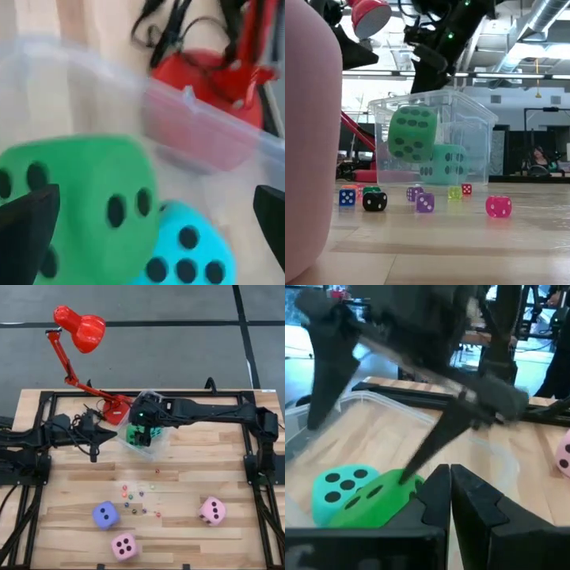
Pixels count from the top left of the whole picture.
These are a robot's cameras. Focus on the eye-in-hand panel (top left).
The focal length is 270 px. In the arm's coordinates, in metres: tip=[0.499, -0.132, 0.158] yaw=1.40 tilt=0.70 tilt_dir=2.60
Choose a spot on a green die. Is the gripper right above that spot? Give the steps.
Green die: at (71, 209)
Where the gripper would land: (132, 202)
Gap right in the image ≈ -0.033 m
Gap up in the image ≈ -0.006 m
Image right, in the arm's axes = (cos(yaw), sin(yaw)) = (cos(1.40), sin(1.40)) = (0.170, 0.985)
Image up, in the arm's axes = (-sin(yaw), cos(yaw)) = (-0.985, 0.170)
Move = gap right × image right + gap up × image up = -0.033 × (0.170, 0.985) + (-0.006) × (-0.985, 0.170) = (0.000, -0.034) m
Target = tip + move = (0.499, -0.132) + (0.000, -0.034) = (0.499, -0.166) m
Length of the move = √(0.000² + (-0.034)²) = 0.034 m
Lined up (within 0.02 m)? 0.034 ≥ 0.02, so no
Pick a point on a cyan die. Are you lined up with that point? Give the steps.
Cyan die: at (178, 250)
Where the gripper would land: (132, 202)
Gap right in the image ≈ 0.049 m
Gap up in the image ≈ -0.029 m
Image right, in the arm's axes = (cos(yaw), sin(yaw)) = (cos(1.40), sin(1.40)) = (0.170, 0.985)
Image up, in the arm's axes = (-sin(yaw), cos(yaw)) = (-0.985, 0.170)
Move = gap right × image right + gap up × image up = 0.049 × (0.170, 0.985) + (-0.029) × (-0.985, 0.170) = (0.037, 0.043) m
Target = tip + move = (0.499, -0.132) + (0.037, 0.043) = (0.536, -0.089) m
Length of the move = √(0.037² + 0.043²) = 0.057 m
Lined up (within 0.02 m)? 0.057 ≥ 0.02, so no
